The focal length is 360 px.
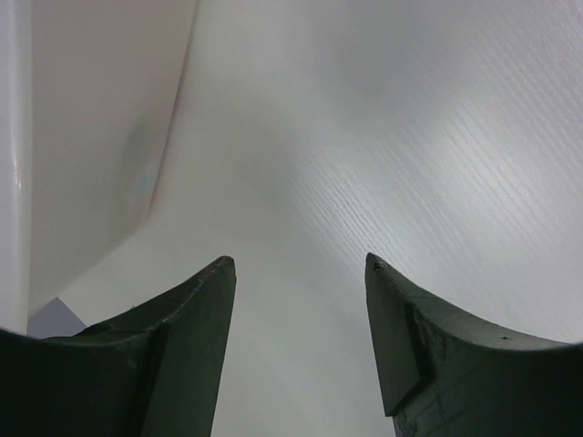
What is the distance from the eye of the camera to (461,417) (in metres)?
0.064

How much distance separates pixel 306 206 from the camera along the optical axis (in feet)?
0.831

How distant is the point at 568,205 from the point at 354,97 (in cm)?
13.9

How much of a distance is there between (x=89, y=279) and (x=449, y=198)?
0.343 meters

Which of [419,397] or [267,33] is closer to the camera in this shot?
[419,397]

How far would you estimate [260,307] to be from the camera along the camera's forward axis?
1.000 ft

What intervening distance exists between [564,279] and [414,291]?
18.2 cm

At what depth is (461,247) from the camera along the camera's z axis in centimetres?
23.2

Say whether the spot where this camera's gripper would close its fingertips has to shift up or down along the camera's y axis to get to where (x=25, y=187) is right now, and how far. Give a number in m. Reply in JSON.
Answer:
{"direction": "up", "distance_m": 0.031}

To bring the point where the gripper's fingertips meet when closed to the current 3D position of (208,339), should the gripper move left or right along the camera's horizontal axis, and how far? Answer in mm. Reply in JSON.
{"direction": "left", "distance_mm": 28}

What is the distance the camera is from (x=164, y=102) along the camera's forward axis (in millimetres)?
227

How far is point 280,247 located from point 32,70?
0.189 metres

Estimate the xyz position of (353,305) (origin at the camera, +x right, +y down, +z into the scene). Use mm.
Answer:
(45, 67, 276)

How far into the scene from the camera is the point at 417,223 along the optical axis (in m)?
0.235

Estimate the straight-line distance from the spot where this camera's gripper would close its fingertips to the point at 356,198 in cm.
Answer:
10.5

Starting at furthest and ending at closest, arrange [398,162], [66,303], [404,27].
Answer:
[66,303] > [398,162] > [404,27]

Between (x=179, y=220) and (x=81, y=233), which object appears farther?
(x=179, y=220)

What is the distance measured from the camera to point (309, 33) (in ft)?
0.680

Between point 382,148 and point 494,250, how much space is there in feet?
0.321

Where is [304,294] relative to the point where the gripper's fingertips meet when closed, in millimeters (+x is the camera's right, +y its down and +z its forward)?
(6, 41, 137)

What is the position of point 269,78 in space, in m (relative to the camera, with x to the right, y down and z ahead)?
(-0.017, -0.089, 0.225)

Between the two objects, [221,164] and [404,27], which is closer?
[404,27]

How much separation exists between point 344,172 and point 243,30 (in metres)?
0.108

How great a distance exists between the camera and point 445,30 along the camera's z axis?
18.7 cm

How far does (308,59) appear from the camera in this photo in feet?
0.700

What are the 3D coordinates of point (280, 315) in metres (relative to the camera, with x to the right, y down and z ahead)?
(-0.014, 0.082, 0.303)

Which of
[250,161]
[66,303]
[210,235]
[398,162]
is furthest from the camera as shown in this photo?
[66,303]
